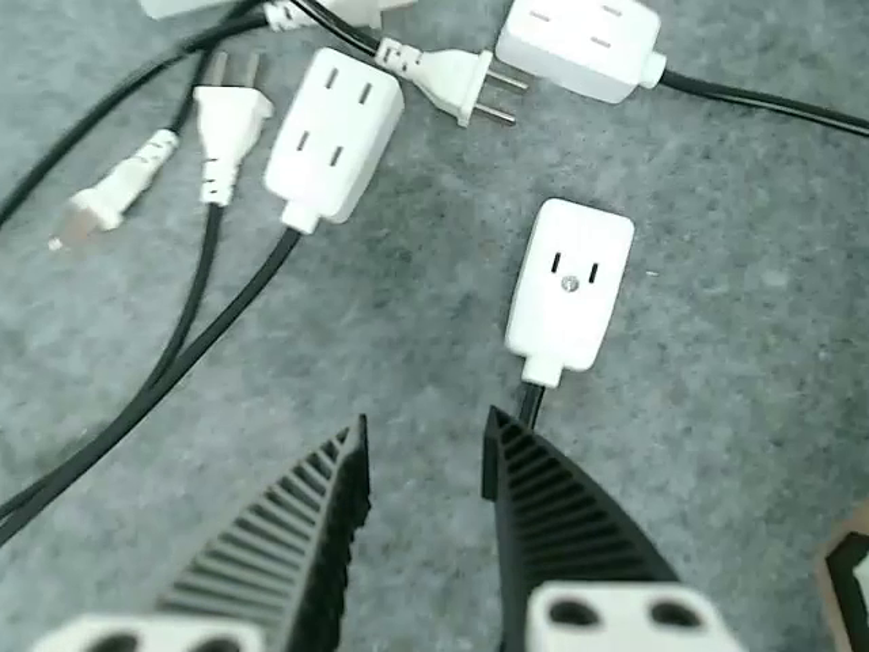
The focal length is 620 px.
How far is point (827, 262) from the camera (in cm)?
20.2
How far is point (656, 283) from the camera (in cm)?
20.2
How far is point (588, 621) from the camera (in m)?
0.072
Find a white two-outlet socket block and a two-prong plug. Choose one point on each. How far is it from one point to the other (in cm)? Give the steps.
White two-outlet socket block: at (575, 264), depth ≈ 19.1 cm
Two-prong plug: at (234, 112), depth ≈ 19.7 cm
Offset across the image ≈ 11.8 cm
Depth offset = 19.7 - 19.1 = 0.6 cm
Distance = sqrt(offset across the image^2 + depth offset^2) = sqrt(11.8^2 + 0.6^2) = 11.8 cm
